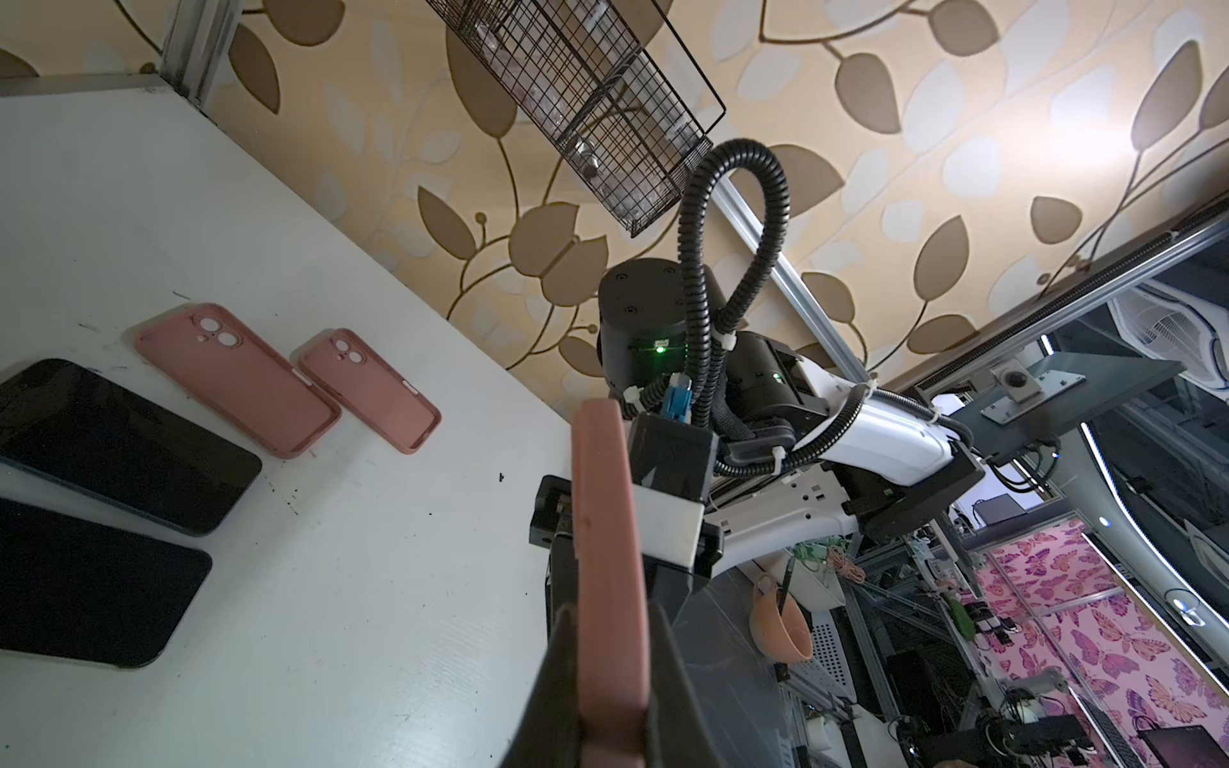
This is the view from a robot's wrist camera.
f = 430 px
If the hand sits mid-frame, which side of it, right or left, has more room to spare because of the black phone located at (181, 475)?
right
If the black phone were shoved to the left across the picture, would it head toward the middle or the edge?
the edge
